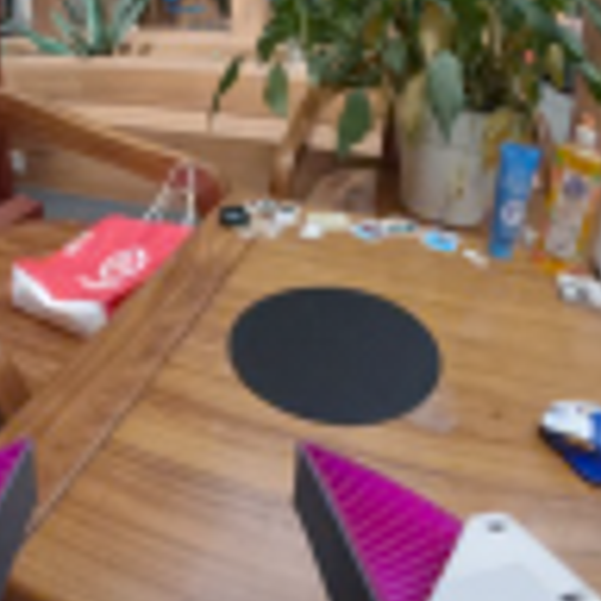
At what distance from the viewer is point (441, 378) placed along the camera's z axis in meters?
0.525

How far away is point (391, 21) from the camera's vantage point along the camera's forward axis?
1.035m

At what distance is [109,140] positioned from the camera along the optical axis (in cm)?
97.8

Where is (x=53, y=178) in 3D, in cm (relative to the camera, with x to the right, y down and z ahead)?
(-108.4, -54.1, 221.4)

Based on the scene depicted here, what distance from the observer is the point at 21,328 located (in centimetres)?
77.0

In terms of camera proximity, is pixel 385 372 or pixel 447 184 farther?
pixel 447 184

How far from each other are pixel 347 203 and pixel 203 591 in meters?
1.081

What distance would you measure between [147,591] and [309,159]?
158.9 centimetres

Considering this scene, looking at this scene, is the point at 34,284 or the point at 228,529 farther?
the point at 34,284

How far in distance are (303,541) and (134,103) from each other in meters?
2.342

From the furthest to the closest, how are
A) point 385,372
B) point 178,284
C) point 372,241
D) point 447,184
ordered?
point 447,184
point 372,241
point 178,284
point 385,372

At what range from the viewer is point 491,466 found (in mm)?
434

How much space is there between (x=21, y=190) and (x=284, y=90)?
1.552m

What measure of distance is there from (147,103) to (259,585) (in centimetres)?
234.1

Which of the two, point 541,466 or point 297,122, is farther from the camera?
point 297,122

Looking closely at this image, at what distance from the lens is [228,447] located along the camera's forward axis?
42.7cm

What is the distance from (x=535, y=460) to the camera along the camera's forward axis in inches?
17.38

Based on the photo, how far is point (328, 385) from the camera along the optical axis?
1.642 feet

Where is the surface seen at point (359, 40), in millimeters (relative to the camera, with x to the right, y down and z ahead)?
(146, -525, 1044)

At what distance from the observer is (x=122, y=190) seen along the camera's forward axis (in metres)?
2.266

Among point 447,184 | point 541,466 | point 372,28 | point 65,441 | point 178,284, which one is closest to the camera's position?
point 65,441

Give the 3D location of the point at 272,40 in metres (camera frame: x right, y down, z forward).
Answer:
(-0.043, -0.599, 1.178)

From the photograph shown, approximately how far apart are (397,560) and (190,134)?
1893 mm
